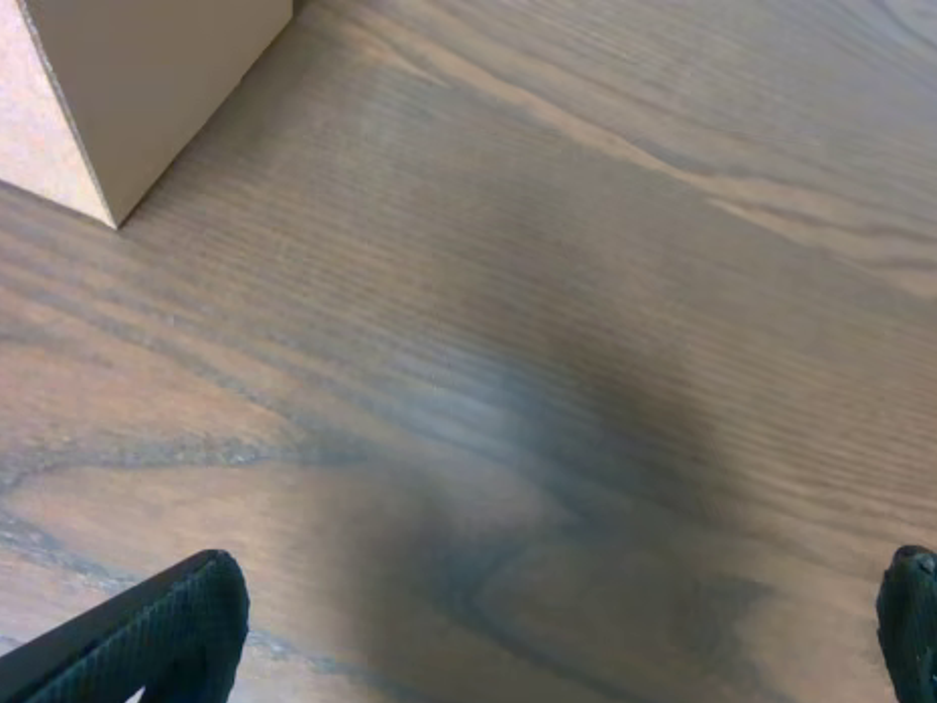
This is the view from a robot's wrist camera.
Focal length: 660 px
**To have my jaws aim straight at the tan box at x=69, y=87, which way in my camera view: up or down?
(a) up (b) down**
(a) up

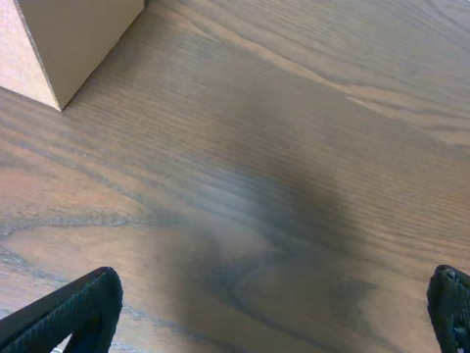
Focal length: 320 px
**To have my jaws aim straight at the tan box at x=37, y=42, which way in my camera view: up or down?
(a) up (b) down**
(a) up

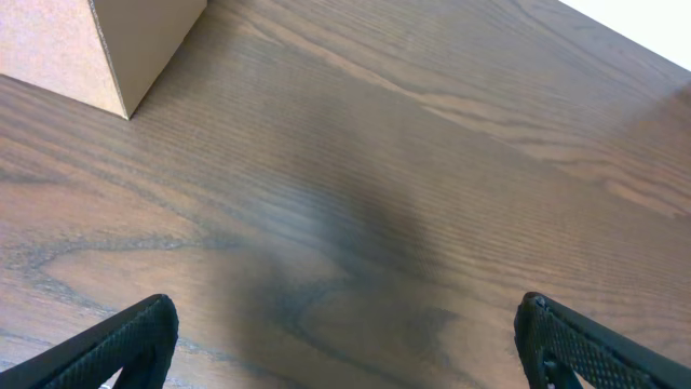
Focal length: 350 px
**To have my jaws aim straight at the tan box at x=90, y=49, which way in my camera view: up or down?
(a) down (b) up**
(b) up

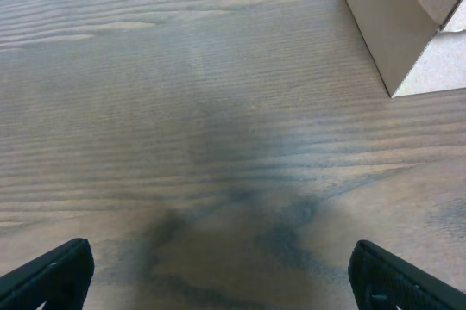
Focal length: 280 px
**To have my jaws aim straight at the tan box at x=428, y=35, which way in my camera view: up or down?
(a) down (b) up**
(b) up

